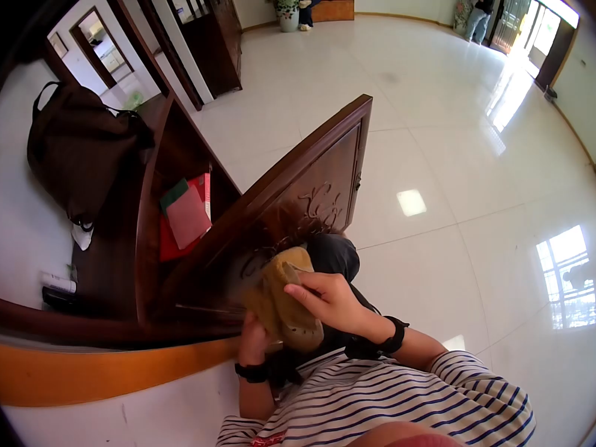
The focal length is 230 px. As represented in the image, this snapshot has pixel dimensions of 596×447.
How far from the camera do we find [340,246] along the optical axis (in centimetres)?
61.1

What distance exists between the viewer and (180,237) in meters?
0.76

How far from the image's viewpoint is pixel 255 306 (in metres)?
0.33

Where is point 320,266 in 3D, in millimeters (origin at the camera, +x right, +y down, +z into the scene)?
(59, 115, 613)

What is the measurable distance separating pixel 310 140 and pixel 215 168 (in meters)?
0.62

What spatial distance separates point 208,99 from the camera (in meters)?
1.83

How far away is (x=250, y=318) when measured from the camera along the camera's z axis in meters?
0.35

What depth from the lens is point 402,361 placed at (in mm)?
309

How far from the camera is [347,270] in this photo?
586 millimetres

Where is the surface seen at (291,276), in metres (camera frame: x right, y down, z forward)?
(-0.009, 0.069, 0.296)

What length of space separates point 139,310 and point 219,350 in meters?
0.30

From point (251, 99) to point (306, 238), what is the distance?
5.944ft

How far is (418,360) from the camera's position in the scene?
0.974ft

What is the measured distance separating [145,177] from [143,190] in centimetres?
3.4

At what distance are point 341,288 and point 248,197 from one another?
205 mm

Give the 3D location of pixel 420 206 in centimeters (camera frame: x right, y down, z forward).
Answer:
(212.5, -32.7, 358.5)

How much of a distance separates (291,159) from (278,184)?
0.166 ft

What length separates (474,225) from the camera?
5.449ft
